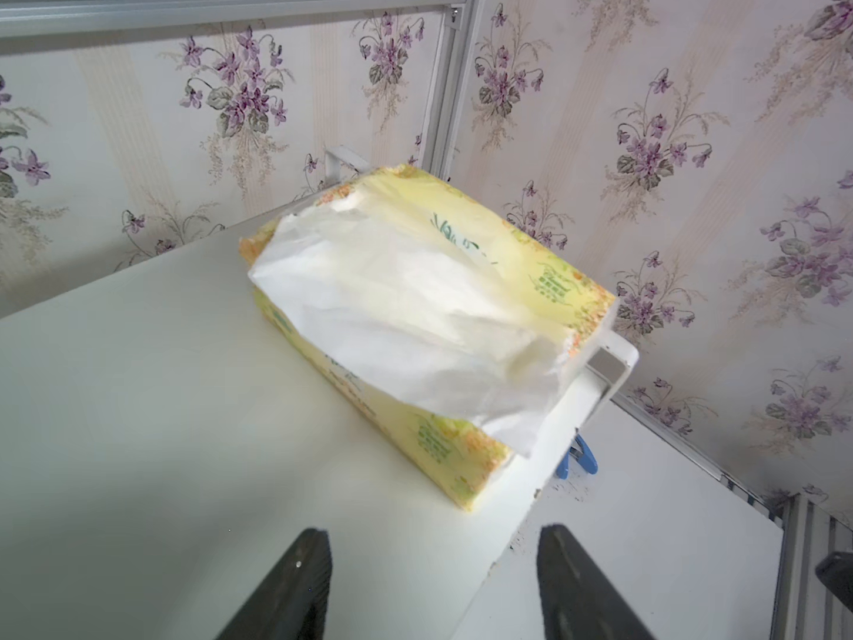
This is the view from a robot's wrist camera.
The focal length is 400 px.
Before grasping, in my camera's picture, do I need to go up or down to point straight at the soft yellow plastic tissue pack at <431, 320>?
Answer: Up.
side-to-side offset of the soft yellow plastic tissue pack at <431, 320> from fingertips
Answer: Left 2 mm.
